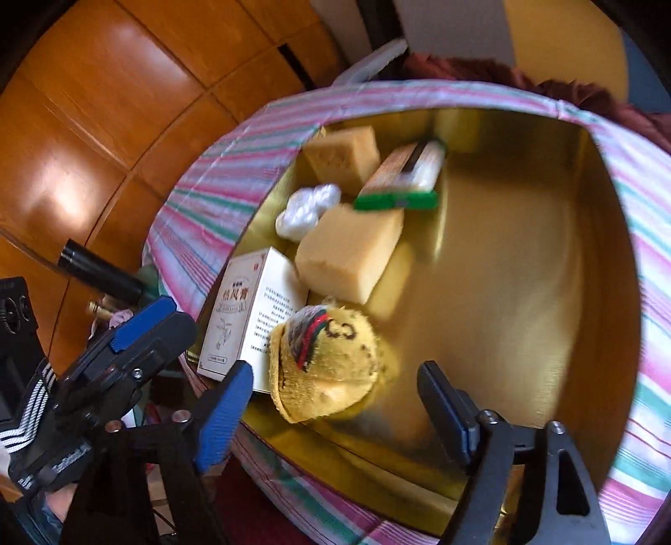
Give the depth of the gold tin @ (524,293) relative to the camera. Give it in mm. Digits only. 128
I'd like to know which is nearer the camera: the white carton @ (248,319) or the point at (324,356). point at (324,356)
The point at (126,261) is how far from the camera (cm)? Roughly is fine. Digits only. 63
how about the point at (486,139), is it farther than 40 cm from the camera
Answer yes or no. no
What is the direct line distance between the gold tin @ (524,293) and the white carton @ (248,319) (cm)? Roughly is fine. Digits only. 17
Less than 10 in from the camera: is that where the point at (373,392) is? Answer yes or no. yes
